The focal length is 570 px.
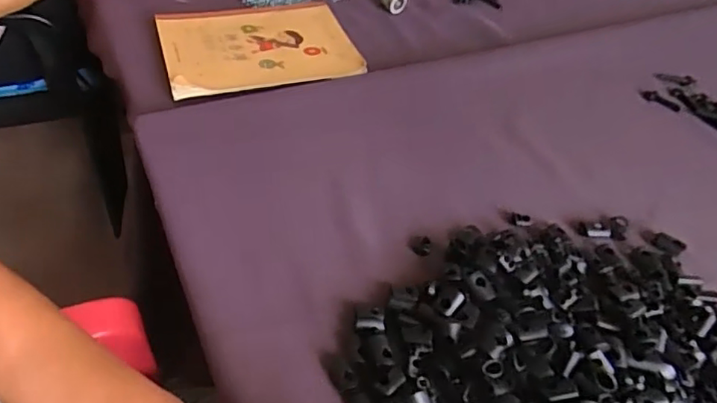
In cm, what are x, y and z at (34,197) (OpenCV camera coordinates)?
(-78.4, -0.8, 125.8)

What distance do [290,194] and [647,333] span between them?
258mm

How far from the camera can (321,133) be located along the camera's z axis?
531 mm

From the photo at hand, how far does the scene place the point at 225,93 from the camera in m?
0.560

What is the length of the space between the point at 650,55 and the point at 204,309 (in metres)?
0.593

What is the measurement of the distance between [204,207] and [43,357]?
19.1cm

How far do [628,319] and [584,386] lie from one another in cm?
7.2

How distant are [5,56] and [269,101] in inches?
19.71

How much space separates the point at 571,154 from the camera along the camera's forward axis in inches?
23.13

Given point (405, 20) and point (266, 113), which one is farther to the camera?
point (405, 20)

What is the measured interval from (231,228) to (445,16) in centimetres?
46.7

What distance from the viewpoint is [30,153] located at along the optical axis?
1.203 meters

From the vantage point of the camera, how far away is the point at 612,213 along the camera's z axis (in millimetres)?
535

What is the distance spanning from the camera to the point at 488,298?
417 mm

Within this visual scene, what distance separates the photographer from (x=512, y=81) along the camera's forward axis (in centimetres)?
65.3

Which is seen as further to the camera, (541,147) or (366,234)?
(541,147)

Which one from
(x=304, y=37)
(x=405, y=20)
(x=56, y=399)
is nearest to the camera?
(x=56, y=399)

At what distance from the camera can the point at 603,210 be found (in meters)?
0.536

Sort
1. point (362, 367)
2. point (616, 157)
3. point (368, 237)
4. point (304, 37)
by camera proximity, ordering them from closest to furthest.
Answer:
point (362, 367)
point (368, 237)
point (616, 157)
point (304, 37)

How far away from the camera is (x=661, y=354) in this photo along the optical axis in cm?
42.1

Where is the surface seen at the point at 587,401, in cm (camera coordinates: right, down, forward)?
(12.6, 11.4, 37.1)

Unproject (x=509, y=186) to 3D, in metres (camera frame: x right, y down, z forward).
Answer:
(0.128, -0.015, 0.552)

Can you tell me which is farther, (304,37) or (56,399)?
(304,37)
